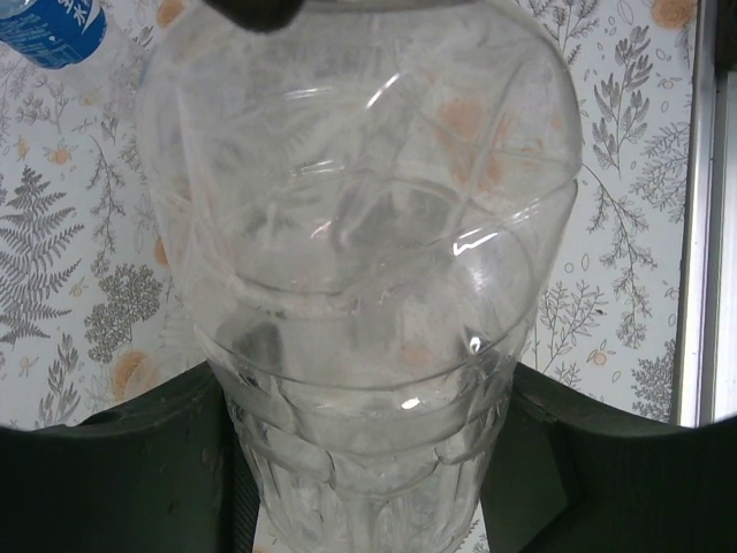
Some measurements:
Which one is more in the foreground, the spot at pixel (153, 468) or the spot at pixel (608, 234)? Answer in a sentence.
In the comparison between the spot at pixel (153, 468) and the spot at pixel (608, 234), the closer to the camera is the spot at pixel (153, 468).
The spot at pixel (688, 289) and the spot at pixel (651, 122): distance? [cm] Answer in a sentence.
In the real scene, the spot at pixel (688, 289) and the spot at pixel (651, 122) are separated by 11.8 cm, point to point.
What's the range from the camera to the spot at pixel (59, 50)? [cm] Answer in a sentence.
The depth of the spot at pixel (59, 50) is 30.5 cm.
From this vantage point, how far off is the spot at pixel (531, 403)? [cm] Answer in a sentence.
The spot at pixel (531, 403) sits 8.4 cm from the camera.
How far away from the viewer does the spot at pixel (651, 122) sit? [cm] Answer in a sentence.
The estimated depth of the spot at pixel (651, 122) from the camera is 31.0 cm.
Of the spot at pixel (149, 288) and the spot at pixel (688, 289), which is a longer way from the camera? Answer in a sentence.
Of the pair the spot at pixel (149, 288) and the spot at pixel (688, 289), the one farther out is the spot at pixel (149, 288).
